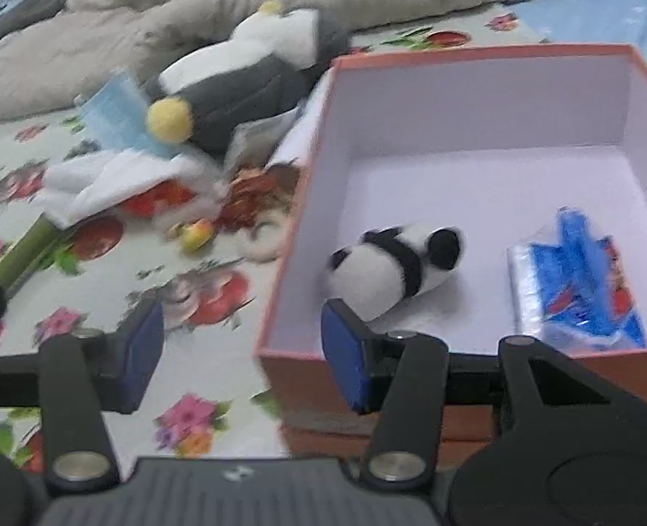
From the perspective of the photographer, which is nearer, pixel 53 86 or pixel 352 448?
pixel 352 448

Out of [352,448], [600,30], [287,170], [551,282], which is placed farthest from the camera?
[600,30]

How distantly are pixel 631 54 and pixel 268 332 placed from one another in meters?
0.425

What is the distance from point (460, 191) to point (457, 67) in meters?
0.117

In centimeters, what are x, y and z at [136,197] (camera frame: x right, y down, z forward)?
(-19.7, -6.8, 54.6)

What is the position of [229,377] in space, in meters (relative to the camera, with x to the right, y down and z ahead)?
(-0.070, 0.089, 0.404)

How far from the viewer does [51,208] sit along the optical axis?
1.746ft

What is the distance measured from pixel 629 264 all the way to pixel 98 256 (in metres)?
0.504

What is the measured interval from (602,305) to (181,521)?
0.321 metres

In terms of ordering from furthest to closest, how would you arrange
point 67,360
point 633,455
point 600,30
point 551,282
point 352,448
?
point 600,30 > point 551,282 > point 352,448 > point 67,360 > point 633,455

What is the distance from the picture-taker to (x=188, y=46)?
757 mm

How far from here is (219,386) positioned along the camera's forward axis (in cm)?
39.9

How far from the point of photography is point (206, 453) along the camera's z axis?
1.170ft

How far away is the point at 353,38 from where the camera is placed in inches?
30.44

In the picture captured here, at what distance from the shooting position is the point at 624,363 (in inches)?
9.25

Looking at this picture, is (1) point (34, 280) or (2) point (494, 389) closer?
(2) point (494, 389)

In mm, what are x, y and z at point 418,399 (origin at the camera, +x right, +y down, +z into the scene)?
(16, 22, 85)

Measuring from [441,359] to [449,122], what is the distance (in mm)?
463

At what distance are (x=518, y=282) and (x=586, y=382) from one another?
0.325m

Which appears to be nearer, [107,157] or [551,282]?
[551,282]

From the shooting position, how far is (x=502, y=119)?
0.511m

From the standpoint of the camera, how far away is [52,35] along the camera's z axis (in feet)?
2.798

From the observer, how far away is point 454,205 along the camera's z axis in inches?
19.49
